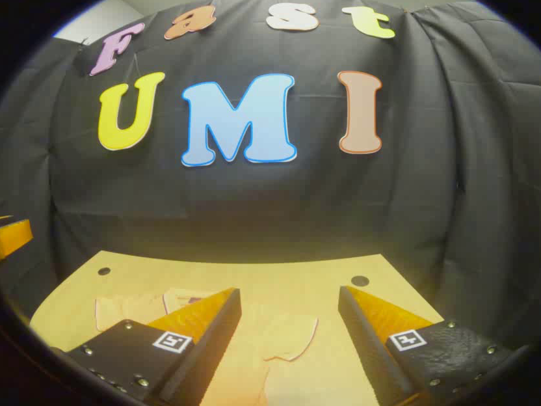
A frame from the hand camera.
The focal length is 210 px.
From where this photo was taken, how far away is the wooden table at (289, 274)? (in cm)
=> about 58.4cm
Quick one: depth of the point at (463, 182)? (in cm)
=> about 45.9cm
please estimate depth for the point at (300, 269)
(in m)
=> about 0.605m
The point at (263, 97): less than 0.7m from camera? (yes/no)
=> yes
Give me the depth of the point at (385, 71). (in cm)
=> about 49.8cm
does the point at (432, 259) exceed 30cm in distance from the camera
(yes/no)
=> yes
